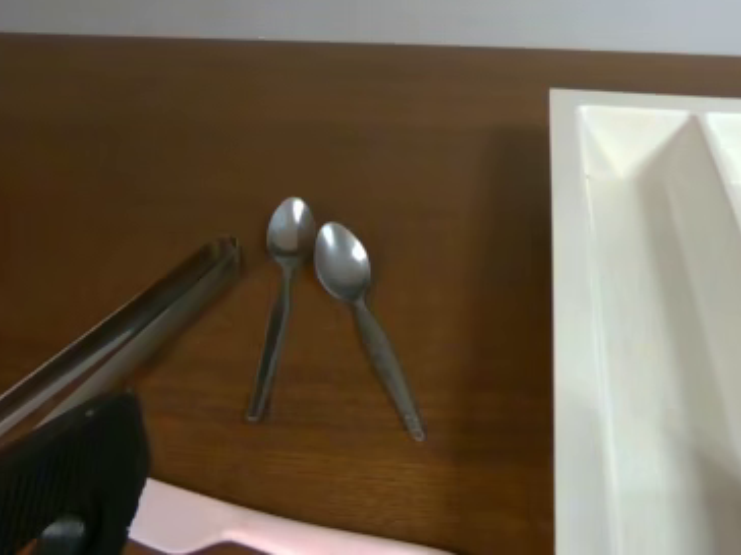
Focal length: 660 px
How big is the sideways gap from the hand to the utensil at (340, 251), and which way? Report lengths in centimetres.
left: 6.4cm
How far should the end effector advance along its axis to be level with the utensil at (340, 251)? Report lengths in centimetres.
~22.7cm
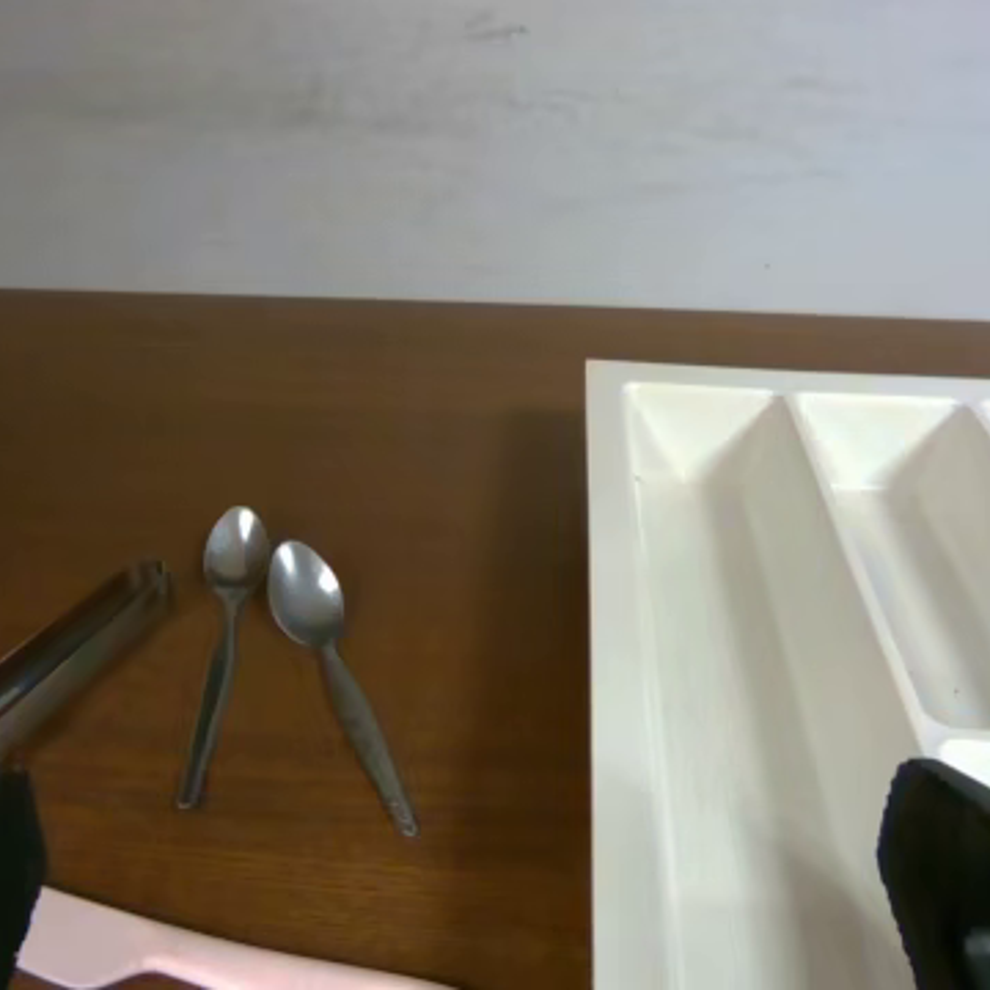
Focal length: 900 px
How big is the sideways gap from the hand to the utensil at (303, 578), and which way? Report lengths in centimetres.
left: 6.4cm
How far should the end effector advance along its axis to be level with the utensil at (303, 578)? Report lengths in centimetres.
~22.7cm
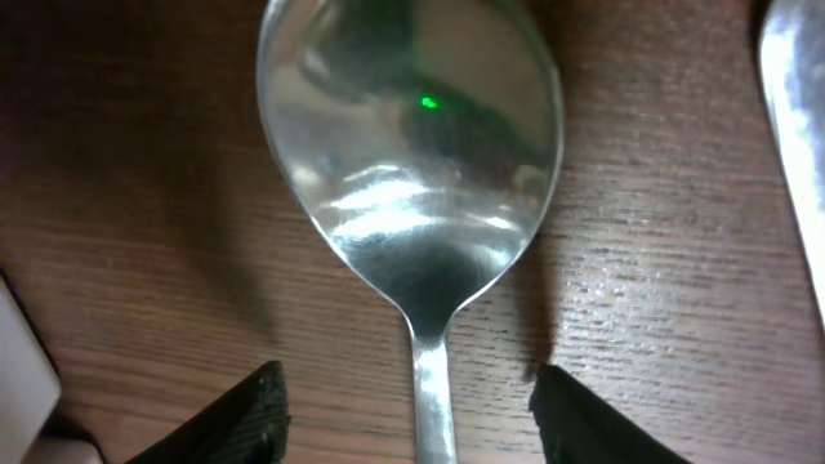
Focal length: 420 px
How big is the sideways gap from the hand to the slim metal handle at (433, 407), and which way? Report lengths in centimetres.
right: 0.7cm
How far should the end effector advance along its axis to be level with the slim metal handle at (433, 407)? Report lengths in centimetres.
~0.7cm
